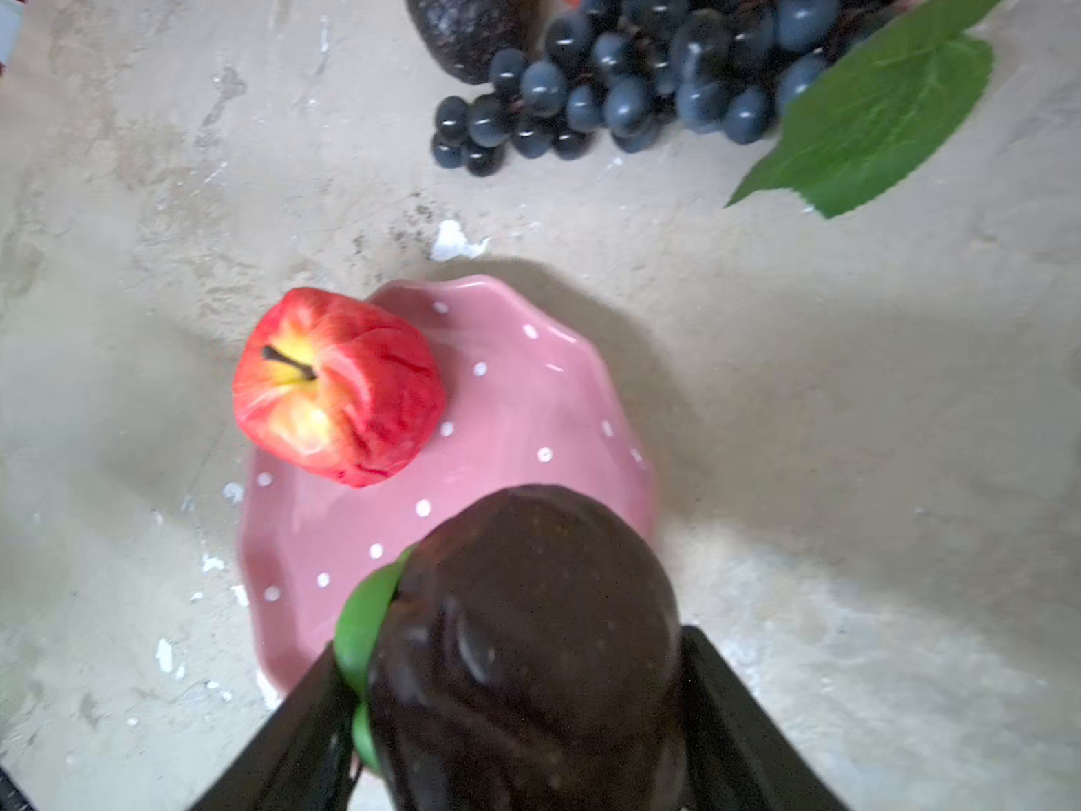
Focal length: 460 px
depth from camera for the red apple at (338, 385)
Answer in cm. 15.4 centimetres
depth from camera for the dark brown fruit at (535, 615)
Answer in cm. 7.2 centimetres
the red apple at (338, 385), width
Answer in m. 0.074 metres
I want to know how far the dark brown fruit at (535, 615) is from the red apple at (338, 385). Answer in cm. 10.7 centimetres
